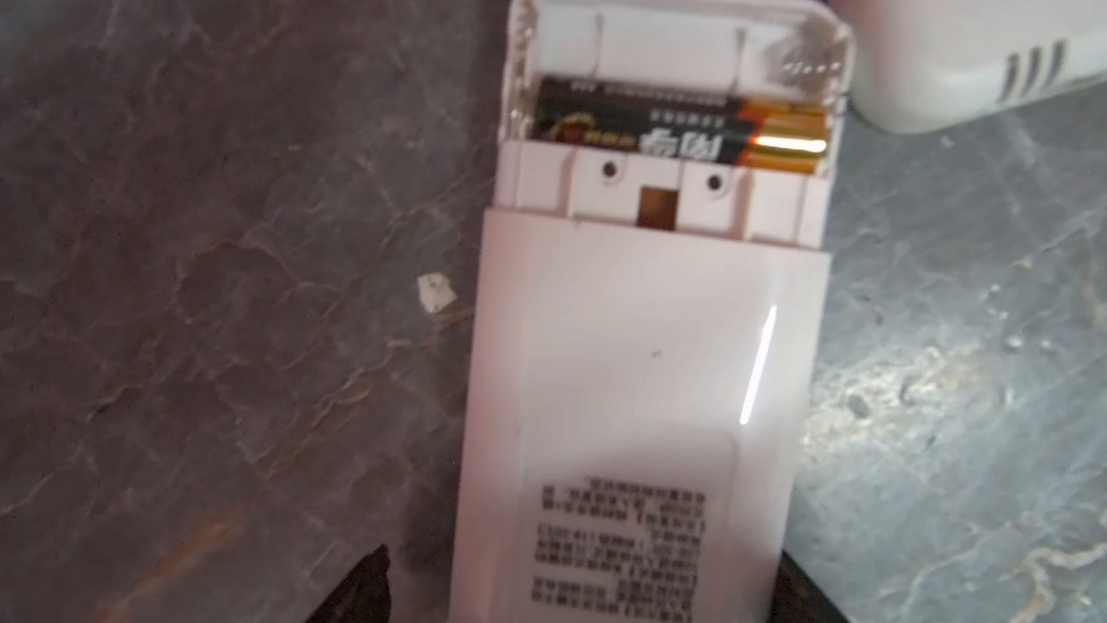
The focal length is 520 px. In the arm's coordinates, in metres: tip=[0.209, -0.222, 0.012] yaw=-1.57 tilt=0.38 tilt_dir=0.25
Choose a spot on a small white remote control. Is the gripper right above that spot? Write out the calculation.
Small white remote control: at (637, 385)
Spot straight below the gripper: (567, 584)
Error right in the image ~ 0.011 m
Error up in the image ~ 0.038 m
Image right, in the arm's axes = (cos(yaw), sin(yaw)) = (cos(-1.57), sin(-1.57)) = (0.001, -1.000)
Image up, in the arm's axes = (-sin(yaw), cos(yaw)) = (1.000, 0.001)
Move = error right * image right + error up * image up = 0.011 * (0.001, -1.000) + 0.038 * (1.000, 0.001) = (0.038, -0.011) m
Target = tip + move = (0.209, -0.222) + (0.038, -0.011) = (0.247, -0.233) m
Length of the move = sqrt(0.038**2 + (-0.011)**2) = 0.040 m
Lined up (within 0.02 m)? 0.040 >= 0.02, so no
